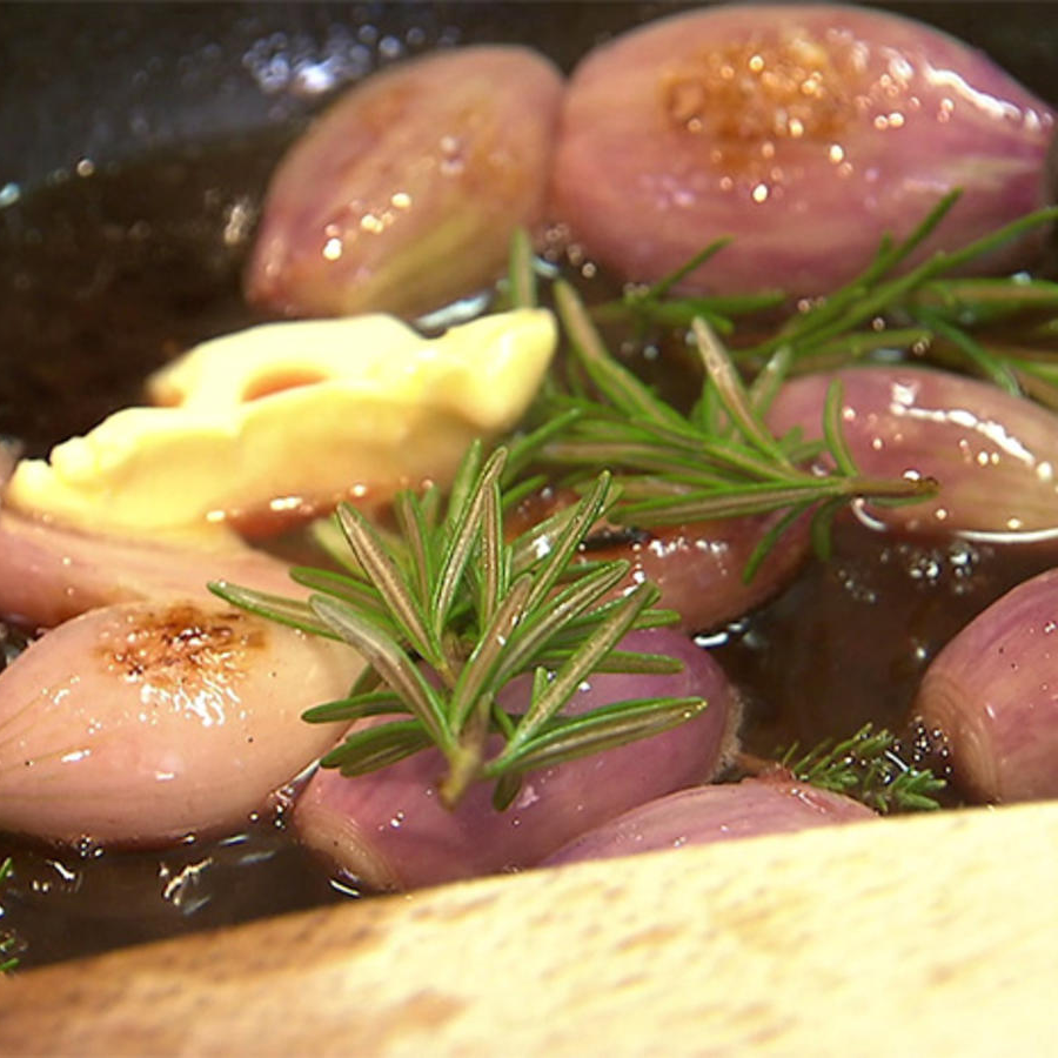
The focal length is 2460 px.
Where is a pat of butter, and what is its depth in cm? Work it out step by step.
Position in the image: (294, 419)
Edges: (6, 495), (551, 352)
Size in pixels = √((551 − 6)² + (495 − 352)²) = 563 px
Actual size ≈ 6.6 cm
Distance from the camera = focal length × actual size / size in pixels = 2460 × 6.6 / 563 = 28.8 cm
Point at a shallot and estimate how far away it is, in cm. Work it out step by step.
Position in the image: (548, 803)
Edges: (327, 858), (734, 710)
Size in pixels = √((734 − 327)² + (858 − 710)²) = 433 px
Actual size ≈ 4.4 cm
Distance from the camera = focal length × actual size / size in pixels = 2460 × 4.4 / 433 = 25.0 cm
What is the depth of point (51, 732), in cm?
25.2
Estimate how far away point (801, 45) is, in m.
0.32
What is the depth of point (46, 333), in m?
0.33
